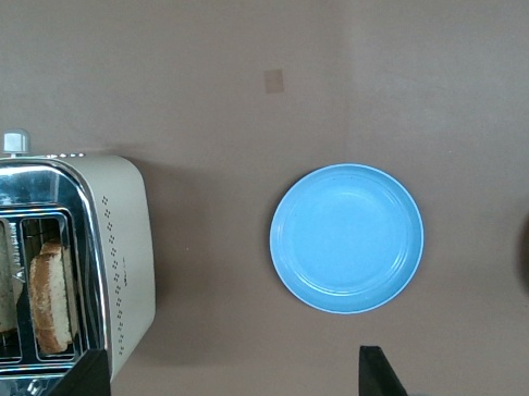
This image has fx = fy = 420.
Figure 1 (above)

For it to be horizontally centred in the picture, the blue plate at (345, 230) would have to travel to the left.
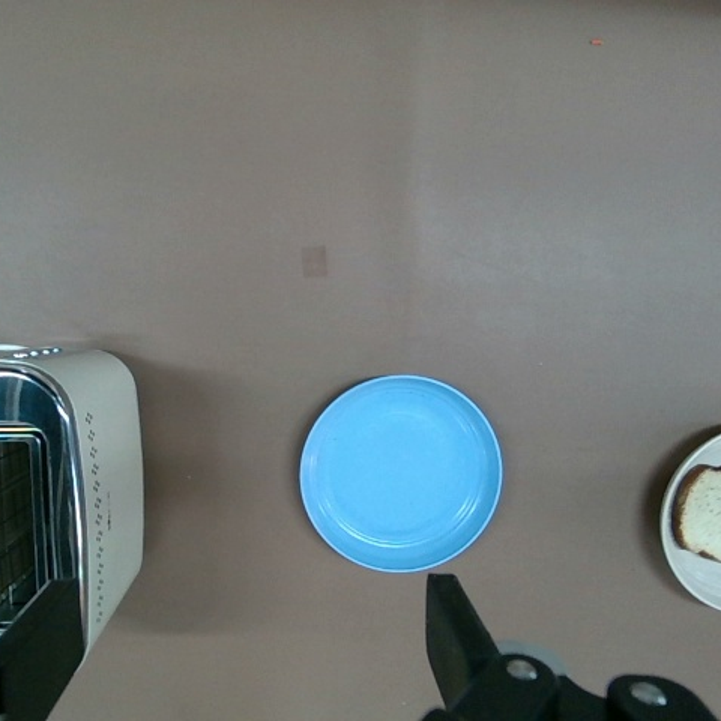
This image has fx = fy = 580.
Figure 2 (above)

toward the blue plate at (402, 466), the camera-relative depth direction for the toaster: farther
